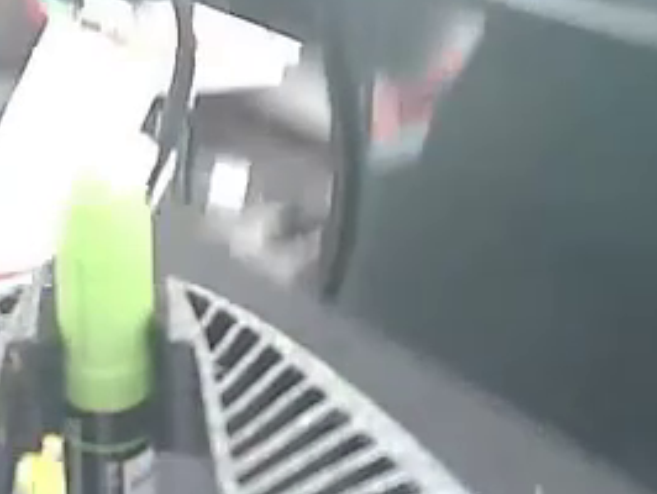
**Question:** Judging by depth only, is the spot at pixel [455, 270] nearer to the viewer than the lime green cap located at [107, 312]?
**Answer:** no

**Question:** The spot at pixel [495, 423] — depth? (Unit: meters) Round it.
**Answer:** The camera is 0.56 meters from the spot at pixel [495, 423].

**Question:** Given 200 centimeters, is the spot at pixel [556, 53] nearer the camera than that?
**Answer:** yes

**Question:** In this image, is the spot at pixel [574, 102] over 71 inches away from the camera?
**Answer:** no

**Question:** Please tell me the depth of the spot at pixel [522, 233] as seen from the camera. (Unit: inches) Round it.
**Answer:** It's about 32 inches away.

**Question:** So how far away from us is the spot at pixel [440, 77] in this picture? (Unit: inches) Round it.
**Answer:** Roughly 33 inches from the viewpoint.

